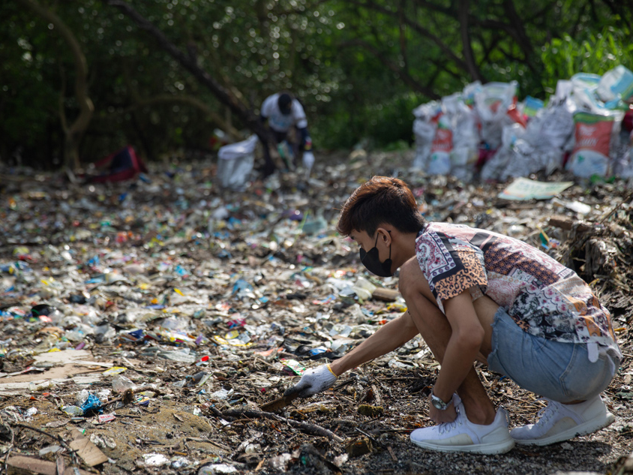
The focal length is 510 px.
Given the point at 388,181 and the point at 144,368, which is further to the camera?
the point at 144,368

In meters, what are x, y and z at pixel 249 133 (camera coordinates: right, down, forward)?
(-1.48, -2.29, 11.20)

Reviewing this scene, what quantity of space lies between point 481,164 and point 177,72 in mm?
6757

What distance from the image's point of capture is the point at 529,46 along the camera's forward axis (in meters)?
8.23

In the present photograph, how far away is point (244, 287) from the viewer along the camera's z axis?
3909 millimetres

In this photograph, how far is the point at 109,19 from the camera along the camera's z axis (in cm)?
910

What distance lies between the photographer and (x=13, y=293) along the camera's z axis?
3.80 metres

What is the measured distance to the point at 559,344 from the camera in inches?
64.6

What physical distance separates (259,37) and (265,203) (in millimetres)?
4913

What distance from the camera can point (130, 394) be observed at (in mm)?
2157

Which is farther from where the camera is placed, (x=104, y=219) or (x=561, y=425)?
(x=104, y=219)

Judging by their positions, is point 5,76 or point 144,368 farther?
point 5,76

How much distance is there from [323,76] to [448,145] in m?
5.95

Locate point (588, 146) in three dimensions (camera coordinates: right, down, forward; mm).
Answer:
(2652, -886, 5052)

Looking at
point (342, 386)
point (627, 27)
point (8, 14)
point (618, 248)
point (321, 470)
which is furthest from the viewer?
point (8, 14)

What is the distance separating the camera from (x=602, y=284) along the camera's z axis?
2.84 metres

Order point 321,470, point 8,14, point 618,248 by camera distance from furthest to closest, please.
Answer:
1. point 8,14
2. point 618,248
3. point 321,470

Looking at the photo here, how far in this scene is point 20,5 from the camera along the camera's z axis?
26.8 ft

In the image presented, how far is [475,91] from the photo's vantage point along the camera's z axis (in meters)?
6.21

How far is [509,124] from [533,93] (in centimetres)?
166

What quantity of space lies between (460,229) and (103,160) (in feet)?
27.4

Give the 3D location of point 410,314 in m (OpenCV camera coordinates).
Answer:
(0.35, 0.28, 1.89)

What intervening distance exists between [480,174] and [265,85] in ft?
18.5
